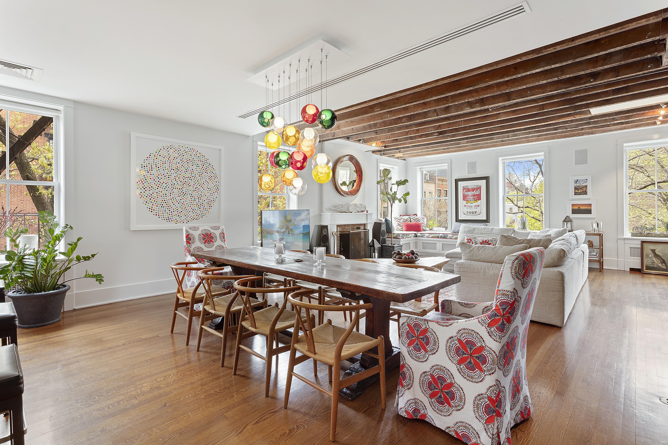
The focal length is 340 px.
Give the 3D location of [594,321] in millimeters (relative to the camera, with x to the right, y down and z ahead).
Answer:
(2792, 1061, 3650)

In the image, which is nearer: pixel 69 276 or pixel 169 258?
pixel 69 276

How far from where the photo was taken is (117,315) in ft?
12.9

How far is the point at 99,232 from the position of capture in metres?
4.39

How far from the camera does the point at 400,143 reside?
727 centimetres

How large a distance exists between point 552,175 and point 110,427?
330 inches

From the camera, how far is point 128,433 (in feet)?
6.07

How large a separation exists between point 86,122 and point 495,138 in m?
6.85

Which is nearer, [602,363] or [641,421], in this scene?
[641,421]

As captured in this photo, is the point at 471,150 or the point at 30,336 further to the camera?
the point at 471,150

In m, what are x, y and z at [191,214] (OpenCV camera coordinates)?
(-2.18, -0.13, 5.20)

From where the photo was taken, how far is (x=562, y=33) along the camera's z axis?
2625mm

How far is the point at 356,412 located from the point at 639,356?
8.10ft

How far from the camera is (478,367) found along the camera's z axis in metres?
1.71

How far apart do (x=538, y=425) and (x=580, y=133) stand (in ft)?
21.6

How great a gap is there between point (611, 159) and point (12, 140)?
31.5ft

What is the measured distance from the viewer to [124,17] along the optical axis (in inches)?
94.3

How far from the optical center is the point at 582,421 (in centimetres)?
195

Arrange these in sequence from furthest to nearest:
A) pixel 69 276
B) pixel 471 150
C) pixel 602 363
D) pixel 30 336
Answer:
pixel 471 150, pixel 69 276, pixel 30 336, pixel 602 363

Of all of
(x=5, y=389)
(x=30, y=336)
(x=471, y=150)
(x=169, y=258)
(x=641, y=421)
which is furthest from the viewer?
(x=471, y=150)

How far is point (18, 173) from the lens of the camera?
3.99 m

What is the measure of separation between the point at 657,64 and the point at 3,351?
5530mm

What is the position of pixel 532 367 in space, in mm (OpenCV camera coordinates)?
(1534, 1120, 2635)
